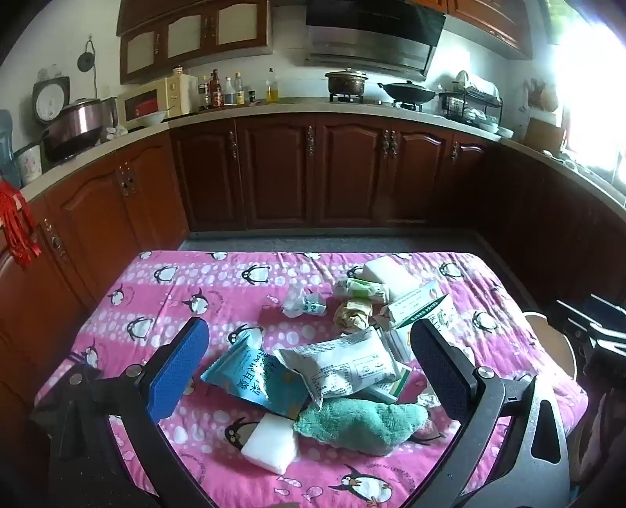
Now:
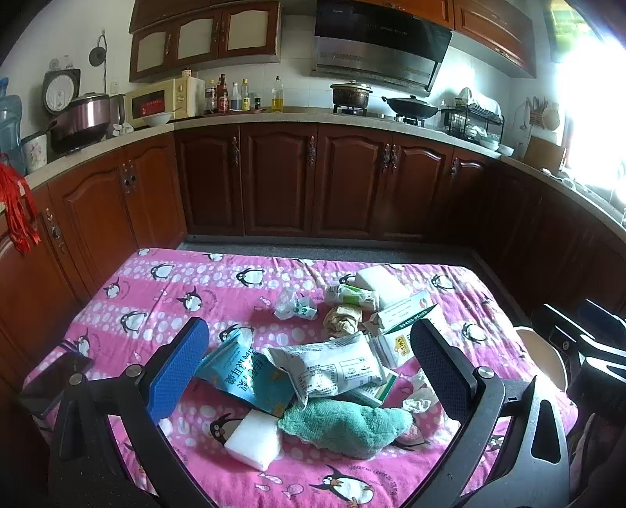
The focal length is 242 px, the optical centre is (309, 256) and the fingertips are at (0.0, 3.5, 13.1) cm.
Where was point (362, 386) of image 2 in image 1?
[376, 383]
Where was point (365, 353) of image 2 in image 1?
[378, 350]
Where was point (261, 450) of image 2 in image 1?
[278, 453]
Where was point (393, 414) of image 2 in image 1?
[408, 410]
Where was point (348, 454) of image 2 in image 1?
[366, 452]
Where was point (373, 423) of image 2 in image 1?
[389, 421]
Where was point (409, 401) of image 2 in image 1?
[423, 396]
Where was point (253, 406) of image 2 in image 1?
[267, 409]
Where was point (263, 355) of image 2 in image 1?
[274, 356]
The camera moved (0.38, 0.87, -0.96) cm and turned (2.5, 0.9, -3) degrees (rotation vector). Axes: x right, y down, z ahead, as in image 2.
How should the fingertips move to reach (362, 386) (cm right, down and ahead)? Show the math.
Same point in image 1: (376, 383)
Lens distortion: too large to triangulate
Depth by eye ≈ 24.2 cm
Right of the camera ≈ 6.0 cm
Down from the camera ≈ 14.9 cm
Offset = (right, down, depth) - fingertips = (6.0, 14.9, 24.2) - (0.0, 3.5, 13.1) = (6.0, 11.4, 11.1) cm
Between the fingers? no
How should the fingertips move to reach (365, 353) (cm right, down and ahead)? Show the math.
Same point in image 1: (378, 350)
Lens distortion: small
Corrected for the turn = (378, 350) rotated by (-2.5, -0.9, 3) degrees = (370, 365)
Parallax in y = 365 - 353 = 12 px
Pixels from centre = 365 - 256 = 109 px
Depth = (focal length * move down - pixels from centre * move ahead) / parallax = (242 * 0.87 - 109 * (-0.96)) / 12 = (210.54 - (-104.64)) / 12 = 315.18 / 12 = 26.3 cm
Right of the camera ≈ 6.6 cm
Down from the camera ≈ 11.6 cm
Offset = (right, down, depth) - fingertips = (6.6, 11.6, 26.3) - (0.0, 3.5, 13.1) = (6.6, 8.1, 13.2) cm
Between the fingers? no
